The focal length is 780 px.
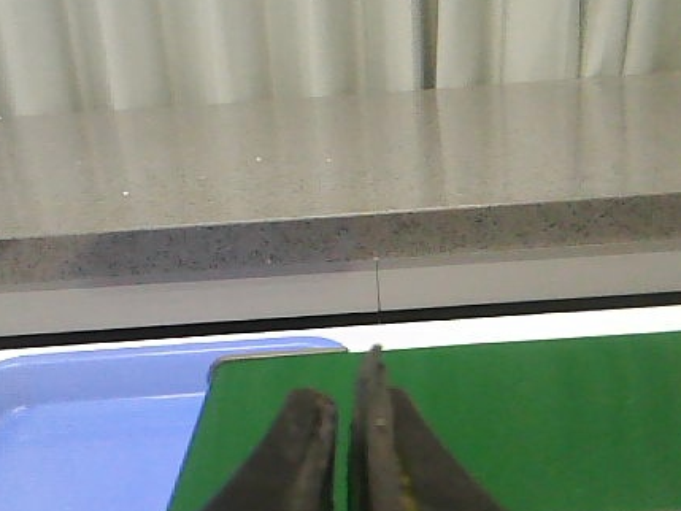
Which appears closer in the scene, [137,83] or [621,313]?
[621,313]

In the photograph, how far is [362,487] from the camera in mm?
98

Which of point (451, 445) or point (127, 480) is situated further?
point (127, 480)

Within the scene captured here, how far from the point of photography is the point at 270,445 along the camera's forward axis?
98 millimetres

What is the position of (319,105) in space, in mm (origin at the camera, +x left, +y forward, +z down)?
(28, 1075, -207)

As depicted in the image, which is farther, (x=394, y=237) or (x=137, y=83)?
(x=137, y=83)

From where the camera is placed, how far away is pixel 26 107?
112.7cm

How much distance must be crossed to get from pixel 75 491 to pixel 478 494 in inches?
16.30

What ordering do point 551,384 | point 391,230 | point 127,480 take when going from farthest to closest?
point 391,230, point 127,480, point 551,384

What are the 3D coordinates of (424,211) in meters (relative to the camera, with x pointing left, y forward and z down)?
(-0.065, 0.596, -0.033)

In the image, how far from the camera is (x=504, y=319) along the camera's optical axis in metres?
0.621

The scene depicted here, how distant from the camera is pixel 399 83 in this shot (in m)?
1.130

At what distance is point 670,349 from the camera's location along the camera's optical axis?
0.414 meters

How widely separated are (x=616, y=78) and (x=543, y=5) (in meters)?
0.147

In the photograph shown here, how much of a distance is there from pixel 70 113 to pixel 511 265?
78.0cm

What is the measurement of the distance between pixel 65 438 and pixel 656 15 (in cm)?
99.5

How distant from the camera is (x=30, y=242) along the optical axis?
1.985ft

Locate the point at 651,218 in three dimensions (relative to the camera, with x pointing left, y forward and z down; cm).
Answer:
(-24.0, 60.0, -2.9)

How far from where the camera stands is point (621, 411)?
364mm

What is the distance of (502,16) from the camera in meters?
1.106

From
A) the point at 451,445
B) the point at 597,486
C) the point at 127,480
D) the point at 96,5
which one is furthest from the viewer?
the point at 96,5

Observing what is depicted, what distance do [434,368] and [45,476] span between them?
0.239 metres

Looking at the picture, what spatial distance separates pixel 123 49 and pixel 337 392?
0.851 meters
